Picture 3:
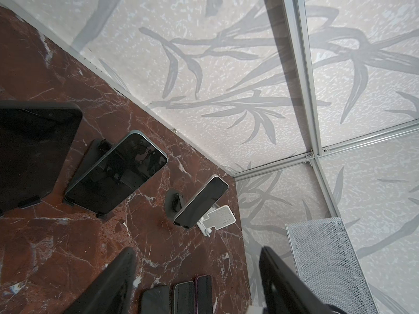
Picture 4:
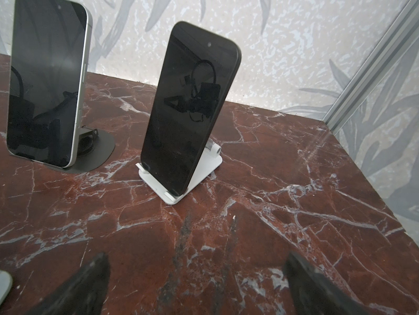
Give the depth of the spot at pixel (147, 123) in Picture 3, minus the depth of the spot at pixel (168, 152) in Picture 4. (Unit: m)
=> 0.280 meters
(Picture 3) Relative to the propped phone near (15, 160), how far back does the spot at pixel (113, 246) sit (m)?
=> 0.153 meters
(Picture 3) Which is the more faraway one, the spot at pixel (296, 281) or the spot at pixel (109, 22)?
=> the spot at pixel (109, 22)
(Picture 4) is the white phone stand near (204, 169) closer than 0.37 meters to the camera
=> yes
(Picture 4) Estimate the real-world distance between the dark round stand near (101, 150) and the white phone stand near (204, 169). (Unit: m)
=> 0.142 meters
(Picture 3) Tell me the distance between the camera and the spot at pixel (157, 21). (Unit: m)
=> 0.339 meters
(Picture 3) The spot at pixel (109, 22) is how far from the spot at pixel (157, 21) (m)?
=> 0.093 meters
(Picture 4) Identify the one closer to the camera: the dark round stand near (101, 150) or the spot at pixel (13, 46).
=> the spot at pixel (13, 46)
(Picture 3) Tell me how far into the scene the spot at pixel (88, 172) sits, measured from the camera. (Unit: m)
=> 0.230 meters
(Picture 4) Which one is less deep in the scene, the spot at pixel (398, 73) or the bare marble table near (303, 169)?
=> the bare marble table near (303, 169)
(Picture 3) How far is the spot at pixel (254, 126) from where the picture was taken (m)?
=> 0.649 meters
